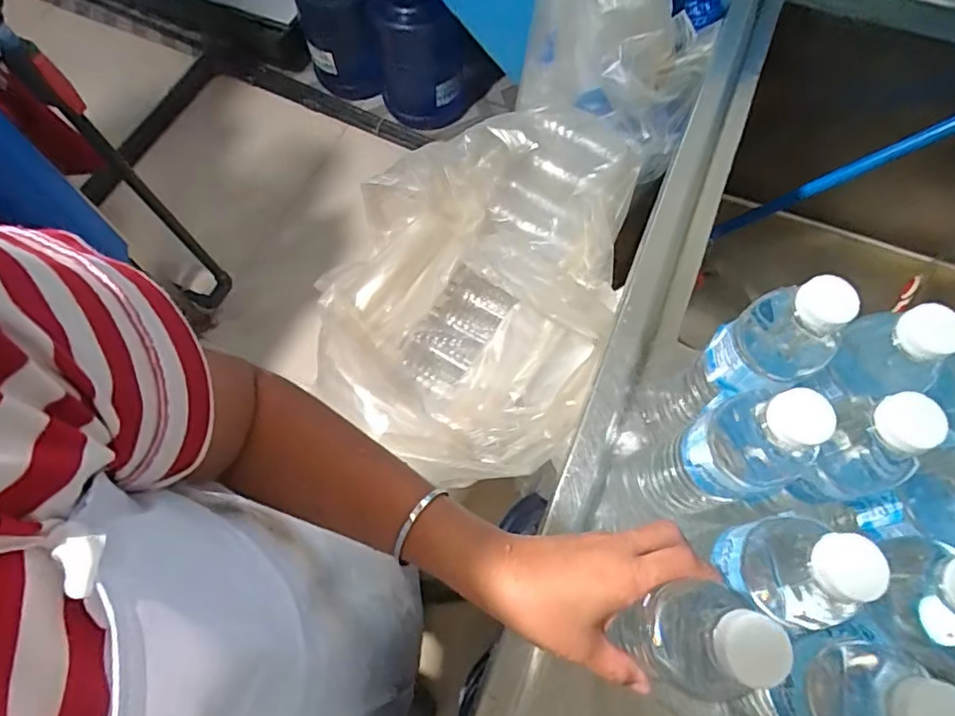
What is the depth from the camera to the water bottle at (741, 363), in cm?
42.1
